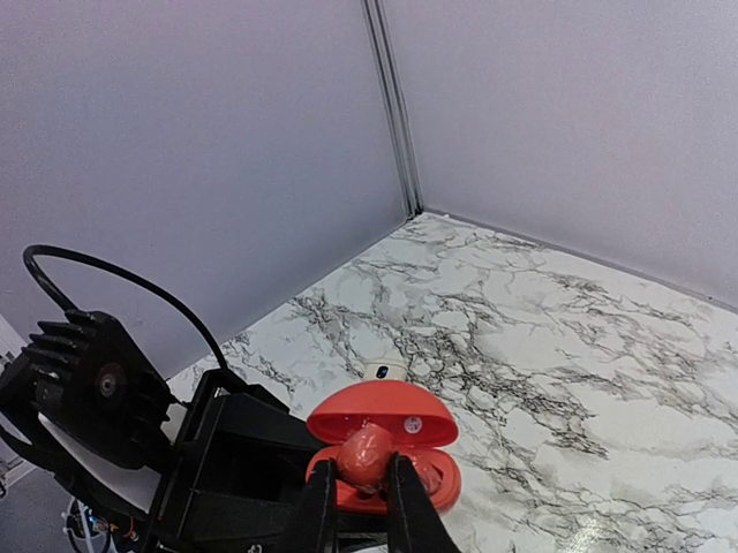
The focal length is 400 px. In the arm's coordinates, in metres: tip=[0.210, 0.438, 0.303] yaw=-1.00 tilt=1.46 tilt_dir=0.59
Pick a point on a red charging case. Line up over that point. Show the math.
Red charging case: pixel (421, 425)
Going straight down, the gripper lands at: (380, 508)
Error right in the image ≈ 0.016 m
Error up in the image ≈ 0.021 m
Image right, in the arm's axes = (cos(yaw), sin(yaw)) = (cos(-1.00), sin(-1.00)) = (0.540, -0.841)
Image up, in the arm's axes = (-sin(yaw), cos(yaw)) = (0.841, 0.540)
Move = error right · image right + error up · image up = 0.016 · (0.540, -0.841) + 0.021 · (0.841, 0.540) = (0.026, -0.002) m
Goal = tip + move = (0.210, 0.438) + (0.026, -0.002) = (0.236, 0.436) m
Length of the move = √(0.026² + (-0.002)²) = 0.026 m
Lined up before moving (within 0.02 m)? 0.026 ≥ 0.02, so no
